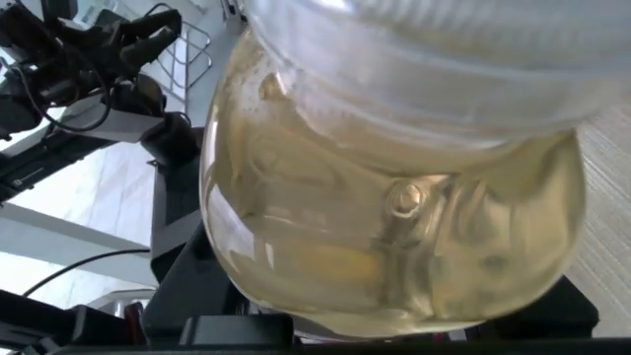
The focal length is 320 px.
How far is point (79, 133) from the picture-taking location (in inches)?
17.87

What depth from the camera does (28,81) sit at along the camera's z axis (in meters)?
0.395

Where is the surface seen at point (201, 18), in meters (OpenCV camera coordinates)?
(-1.064, -1.493, 3.020)

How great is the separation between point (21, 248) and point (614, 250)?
1841mm

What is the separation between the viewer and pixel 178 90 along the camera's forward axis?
2.864 m

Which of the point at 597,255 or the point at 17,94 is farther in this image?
the point at 17,94

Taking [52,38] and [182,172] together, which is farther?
[182,172]

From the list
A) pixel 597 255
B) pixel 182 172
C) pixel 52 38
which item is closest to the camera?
pixel 597 255

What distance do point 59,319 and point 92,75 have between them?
1.012 feet

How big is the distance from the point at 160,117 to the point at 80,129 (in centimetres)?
10.9

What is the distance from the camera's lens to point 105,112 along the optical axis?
1.432 feet

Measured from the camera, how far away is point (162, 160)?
1.794 ft

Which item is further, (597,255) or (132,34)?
(132,34)

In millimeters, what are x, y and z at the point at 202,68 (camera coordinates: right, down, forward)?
(-998, -963, 2863)

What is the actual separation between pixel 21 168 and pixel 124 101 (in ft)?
0.625

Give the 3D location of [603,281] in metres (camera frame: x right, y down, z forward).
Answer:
(0.267, 0.097, 0.295)

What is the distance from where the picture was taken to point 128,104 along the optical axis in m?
0.474

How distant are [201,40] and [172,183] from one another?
2930 mm

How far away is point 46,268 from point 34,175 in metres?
1.807

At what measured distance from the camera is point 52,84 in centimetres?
42.2

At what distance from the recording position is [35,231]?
1.321 metres

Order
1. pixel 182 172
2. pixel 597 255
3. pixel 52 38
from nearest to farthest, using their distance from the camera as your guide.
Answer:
pixel 597 255 < pixel 52 38 < pixel 182 172

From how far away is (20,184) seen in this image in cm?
49.2
